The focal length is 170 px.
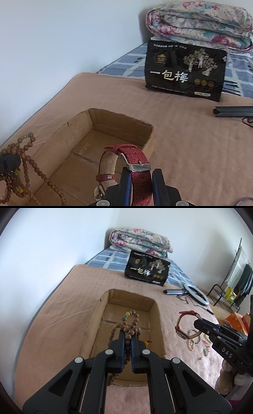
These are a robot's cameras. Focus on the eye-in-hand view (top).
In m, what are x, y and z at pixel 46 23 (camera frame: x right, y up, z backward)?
(-0.275, 0.280, -0.482)

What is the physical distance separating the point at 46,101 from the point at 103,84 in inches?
8.42

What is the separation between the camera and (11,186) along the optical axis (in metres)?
0.144

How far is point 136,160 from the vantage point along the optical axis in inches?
4.62

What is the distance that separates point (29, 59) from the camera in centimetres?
46.5

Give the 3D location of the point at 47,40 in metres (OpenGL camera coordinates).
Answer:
(-0.273, 0.223, -0.507)

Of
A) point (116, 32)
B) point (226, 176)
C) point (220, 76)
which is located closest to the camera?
point (226, 176)

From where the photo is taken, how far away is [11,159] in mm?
146

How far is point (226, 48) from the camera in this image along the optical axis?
89.6 cm

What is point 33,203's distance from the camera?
0.232 metres

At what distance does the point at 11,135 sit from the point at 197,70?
590 mm

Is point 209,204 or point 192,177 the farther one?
point 192,177

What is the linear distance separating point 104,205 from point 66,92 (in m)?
0.554

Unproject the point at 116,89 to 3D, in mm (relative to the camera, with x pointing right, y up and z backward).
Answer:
(-33, 43, -544)

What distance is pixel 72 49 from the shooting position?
2.030ft

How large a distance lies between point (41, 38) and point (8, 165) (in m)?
0.472

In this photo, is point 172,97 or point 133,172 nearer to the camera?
point 133,172

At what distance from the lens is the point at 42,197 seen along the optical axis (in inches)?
9.64

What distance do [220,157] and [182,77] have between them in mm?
256

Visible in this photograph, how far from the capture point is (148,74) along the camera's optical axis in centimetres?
49.8

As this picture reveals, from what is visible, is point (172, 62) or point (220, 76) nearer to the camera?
point (220, 76)

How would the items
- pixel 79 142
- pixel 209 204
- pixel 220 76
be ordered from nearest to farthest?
pixel 209 204 → pixel 79 142 → pixel 220 76

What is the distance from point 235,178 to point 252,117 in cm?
21.7
